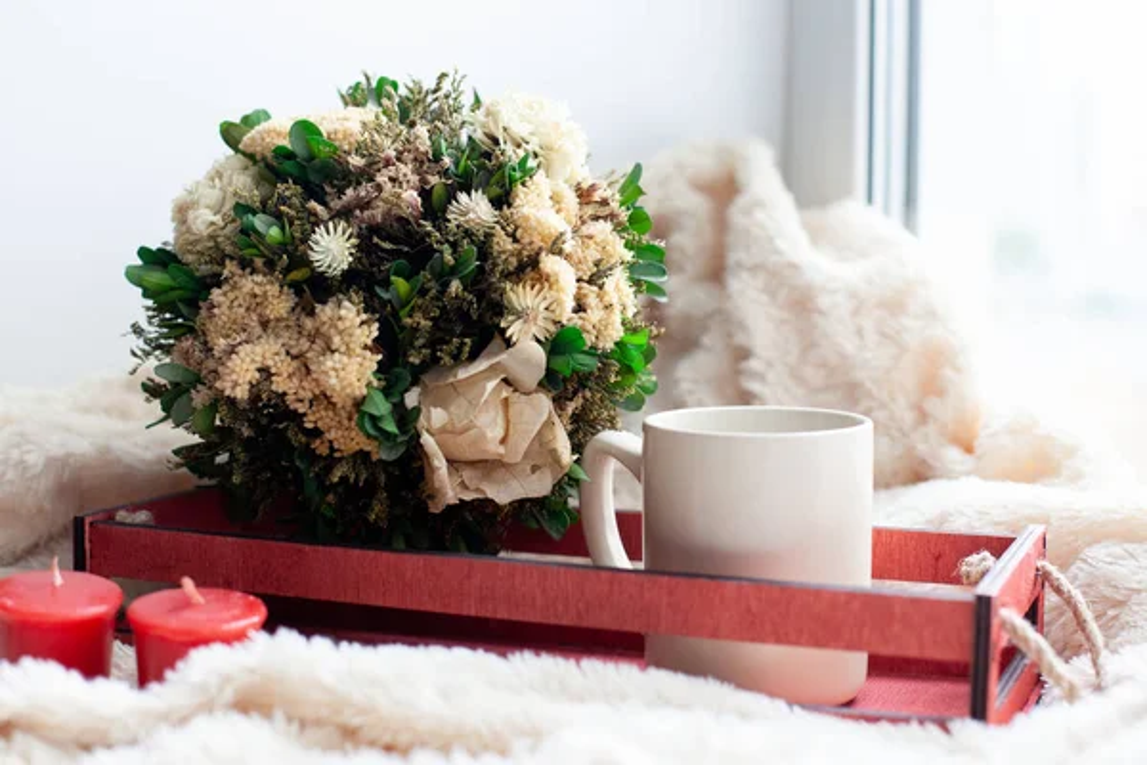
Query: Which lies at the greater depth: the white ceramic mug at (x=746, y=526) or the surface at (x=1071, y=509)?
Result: the surface at (x=1071, y=509)
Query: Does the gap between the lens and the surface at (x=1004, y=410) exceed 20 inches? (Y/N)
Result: Y
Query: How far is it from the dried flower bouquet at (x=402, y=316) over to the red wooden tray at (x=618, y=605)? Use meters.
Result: 0.15 meters
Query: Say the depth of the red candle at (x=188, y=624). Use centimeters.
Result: 67 centimeters
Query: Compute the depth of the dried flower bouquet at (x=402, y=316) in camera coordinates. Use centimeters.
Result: 74 centimeters
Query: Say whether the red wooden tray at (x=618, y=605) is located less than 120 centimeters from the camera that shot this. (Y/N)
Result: Y
